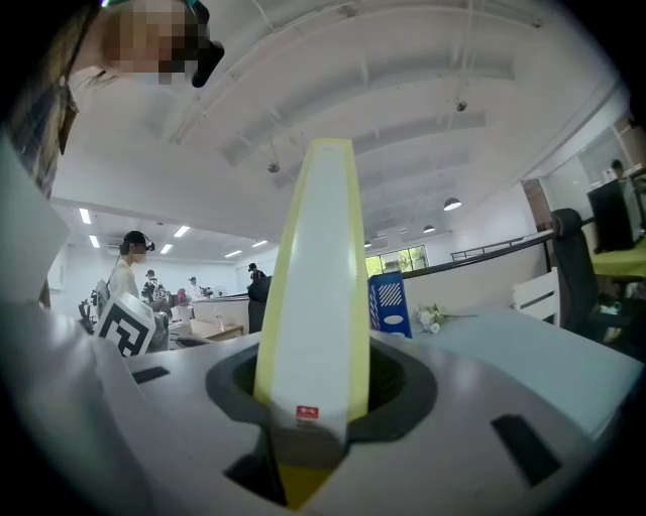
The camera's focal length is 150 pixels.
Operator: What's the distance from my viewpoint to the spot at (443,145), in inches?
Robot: 100.7in.
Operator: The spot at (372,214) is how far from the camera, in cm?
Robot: 544.9cm.
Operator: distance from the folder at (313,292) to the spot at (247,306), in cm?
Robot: 137.2cm.
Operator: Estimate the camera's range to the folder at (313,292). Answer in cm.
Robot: 6.8cm.
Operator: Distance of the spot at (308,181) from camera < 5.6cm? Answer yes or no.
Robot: No.
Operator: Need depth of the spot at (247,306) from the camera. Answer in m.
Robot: 1.191m.
